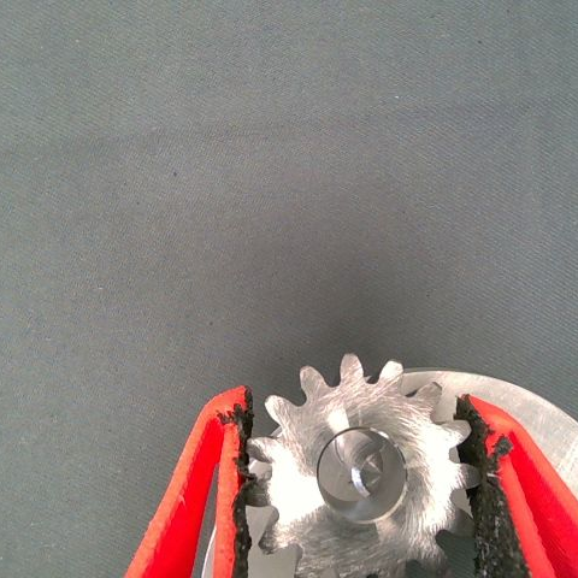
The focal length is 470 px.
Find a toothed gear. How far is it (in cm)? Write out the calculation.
Location: (377, 547)
Endpoints: (271, 466), (466, 466)
Size in pixels = 466 - 271 = 195 px
Real size: about 3.3 cm
Depth = focal length * real size / size in pixels = 470 * 3.3 / 195 = 8.0 cm
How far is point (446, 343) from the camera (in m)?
0.143
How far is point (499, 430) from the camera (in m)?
0.079
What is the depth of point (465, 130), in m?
0.144
